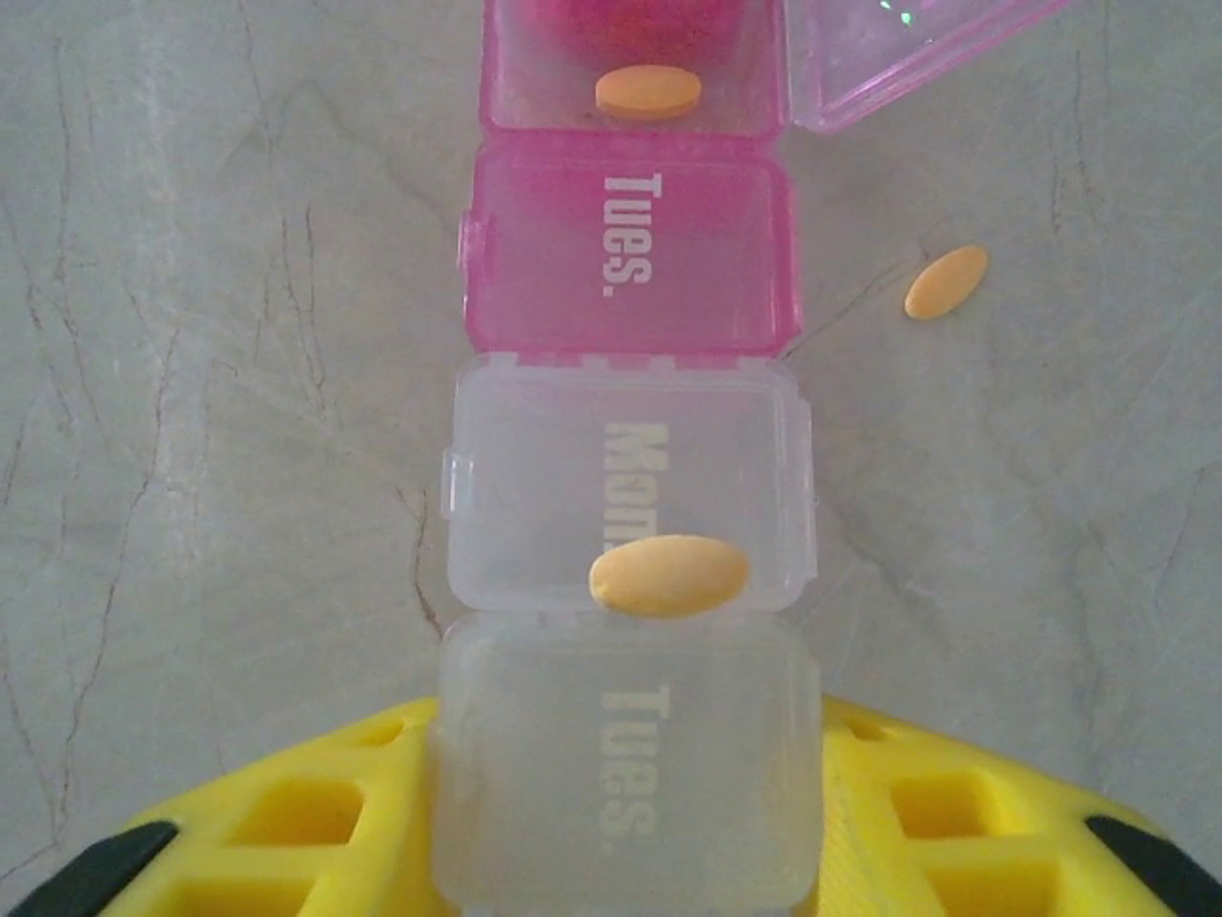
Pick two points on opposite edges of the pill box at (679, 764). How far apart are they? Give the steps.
True span ≈ 3.8 cm
Endpoints: (440, 764), (818, 764)
Span in the image = 818 − 440 = 378 px
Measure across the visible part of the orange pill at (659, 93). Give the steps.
True span ≈ 1.5 cm
Endpoints: (596, 93), (699, 93)
Span in the image = 699 − 596 = 103 px
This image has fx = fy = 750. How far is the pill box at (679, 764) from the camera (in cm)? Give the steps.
Depth = focal length × true span / span in the image = 750 × 3.8 / 378 = 7.5 cm
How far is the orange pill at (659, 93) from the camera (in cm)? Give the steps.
Depth = focal length × true span / span in the image = 750 × 1.5 / 103 = 10.9 cm
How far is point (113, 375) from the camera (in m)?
0.134
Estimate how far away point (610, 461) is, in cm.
8.7
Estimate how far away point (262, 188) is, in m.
0.130
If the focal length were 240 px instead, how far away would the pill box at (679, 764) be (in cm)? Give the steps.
Depth = focal length × true span / span in the image = 240 × 3.8 / 378 = 2.4 cm
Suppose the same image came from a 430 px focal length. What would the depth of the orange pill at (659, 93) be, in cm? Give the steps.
Depth = focal length × true span / span in the image = 430 × 1.5 / 103 = 6.3 cm
